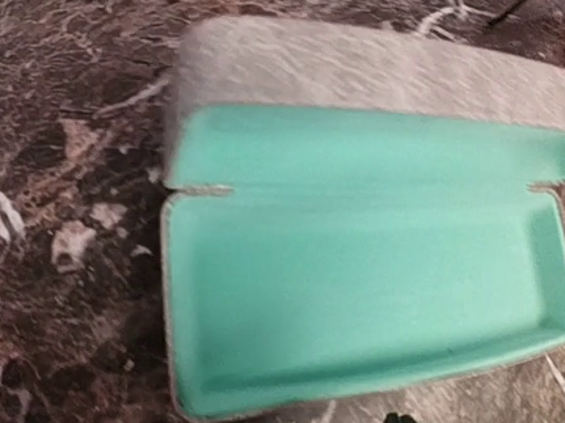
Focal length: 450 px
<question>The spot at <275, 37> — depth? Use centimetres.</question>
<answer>Approximately 6.7 centimetres.</answer>
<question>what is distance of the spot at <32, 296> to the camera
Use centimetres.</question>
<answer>Approximately 12.1 centimetres.</answer>
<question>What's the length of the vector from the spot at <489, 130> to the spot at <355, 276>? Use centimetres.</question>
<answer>Approximately 7.7 centimetres.</answer>
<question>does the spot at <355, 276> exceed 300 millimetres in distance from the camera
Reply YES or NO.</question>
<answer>NO.</answer>
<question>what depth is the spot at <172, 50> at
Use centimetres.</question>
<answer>Approximately 15.6 centimetres.</answer>
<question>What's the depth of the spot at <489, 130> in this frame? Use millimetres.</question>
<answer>Approximately 85 millimetres.</answer>
